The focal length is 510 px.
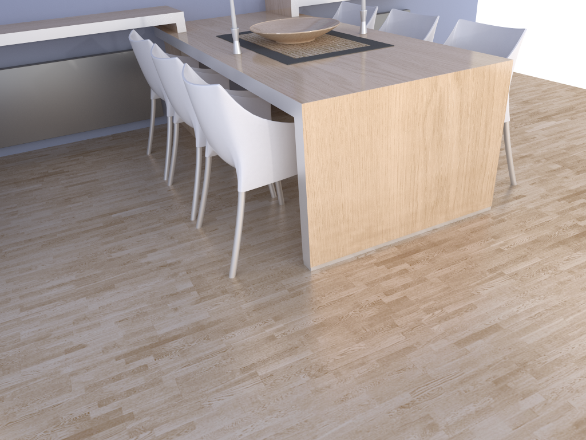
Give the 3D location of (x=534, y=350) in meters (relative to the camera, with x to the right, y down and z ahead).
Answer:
(0.80, 0.43, 1.67)

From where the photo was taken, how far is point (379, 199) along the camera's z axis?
6.99ft

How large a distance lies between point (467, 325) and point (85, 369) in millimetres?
1328

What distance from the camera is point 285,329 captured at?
183 cm

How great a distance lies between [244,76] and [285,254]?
801mm

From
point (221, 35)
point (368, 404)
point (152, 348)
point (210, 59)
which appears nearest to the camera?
point (368, 404)

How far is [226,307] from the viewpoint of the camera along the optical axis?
1.96 m

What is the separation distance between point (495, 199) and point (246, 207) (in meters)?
1.28

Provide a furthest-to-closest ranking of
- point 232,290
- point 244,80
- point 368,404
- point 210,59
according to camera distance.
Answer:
point 210,59
point 244,80
point 232,290
point 368,404

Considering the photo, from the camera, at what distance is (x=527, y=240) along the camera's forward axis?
7.33 feet

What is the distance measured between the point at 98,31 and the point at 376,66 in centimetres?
185

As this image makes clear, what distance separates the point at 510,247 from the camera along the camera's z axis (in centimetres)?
219

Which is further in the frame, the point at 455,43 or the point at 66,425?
the point at 455,43

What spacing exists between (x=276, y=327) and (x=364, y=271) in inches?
18.9

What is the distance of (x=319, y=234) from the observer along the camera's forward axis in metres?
2.06

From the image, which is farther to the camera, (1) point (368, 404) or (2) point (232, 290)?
(2) point (232, 290)

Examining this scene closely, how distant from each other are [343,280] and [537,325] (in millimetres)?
719

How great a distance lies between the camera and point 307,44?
2.67 m

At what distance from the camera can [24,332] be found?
1908mm

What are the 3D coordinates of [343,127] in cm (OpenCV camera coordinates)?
(19, -35, 190)

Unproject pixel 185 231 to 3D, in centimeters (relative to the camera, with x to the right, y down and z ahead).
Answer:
(-53, 5, 249)

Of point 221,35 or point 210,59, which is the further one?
point 221,35

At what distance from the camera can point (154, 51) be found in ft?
8.32
